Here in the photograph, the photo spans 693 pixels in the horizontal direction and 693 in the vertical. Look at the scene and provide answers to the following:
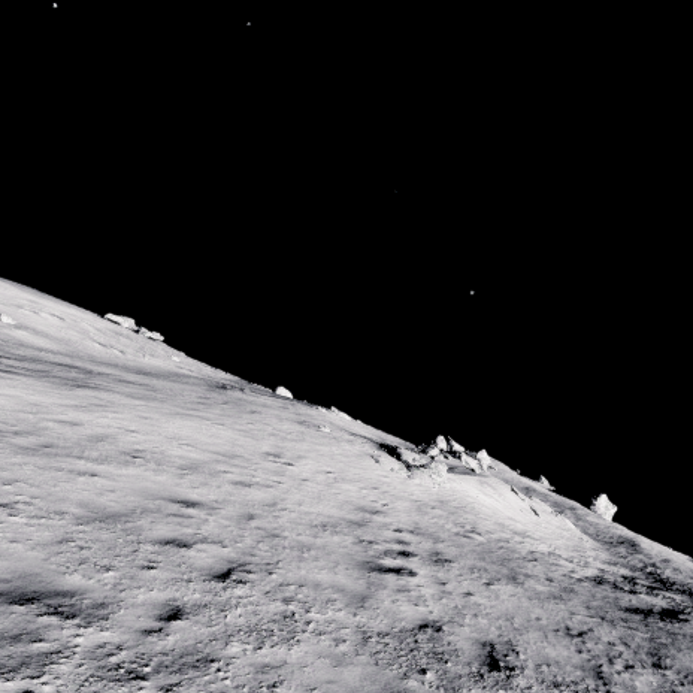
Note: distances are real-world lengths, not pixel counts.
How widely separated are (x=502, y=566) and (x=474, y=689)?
708 cm

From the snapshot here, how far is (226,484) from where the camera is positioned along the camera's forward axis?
36.3ft

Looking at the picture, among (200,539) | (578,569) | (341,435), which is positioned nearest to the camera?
(200,539)

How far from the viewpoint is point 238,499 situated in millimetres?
10382

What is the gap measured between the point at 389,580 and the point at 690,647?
26.5 ft

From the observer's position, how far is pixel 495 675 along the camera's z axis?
613 cm

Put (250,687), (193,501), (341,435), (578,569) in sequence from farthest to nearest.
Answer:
(341,435)
(578,569)
(193,501)
(250,687)

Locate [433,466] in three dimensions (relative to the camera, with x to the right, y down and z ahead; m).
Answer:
(3.66, 5.07, 19.08)

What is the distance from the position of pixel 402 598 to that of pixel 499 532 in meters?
9.71

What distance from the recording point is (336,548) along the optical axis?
9.30 metres

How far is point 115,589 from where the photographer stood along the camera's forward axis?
5584 mm

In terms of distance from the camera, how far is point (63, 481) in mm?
8269

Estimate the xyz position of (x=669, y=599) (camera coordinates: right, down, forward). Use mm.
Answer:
(11693, 9215, 15588)

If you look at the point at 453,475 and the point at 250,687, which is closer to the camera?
the point at 250,687

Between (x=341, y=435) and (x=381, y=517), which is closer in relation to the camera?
(x=381, y=517)

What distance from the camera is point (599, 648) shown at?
8329 millimetres

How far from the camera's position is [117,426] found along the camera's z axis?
12.4 m

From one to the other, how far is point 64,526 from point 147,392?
10.9 metres

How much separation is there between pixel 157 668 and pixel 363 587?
409 cm

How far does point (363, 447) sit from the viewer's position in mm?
19555

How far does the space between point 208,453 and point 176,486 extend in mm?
2919

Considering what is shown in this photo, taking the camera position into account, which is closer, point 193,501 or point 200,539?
point 200,539

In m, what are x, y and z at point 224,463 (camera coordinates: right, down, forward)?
(-3.07, 3.12, 12.48)
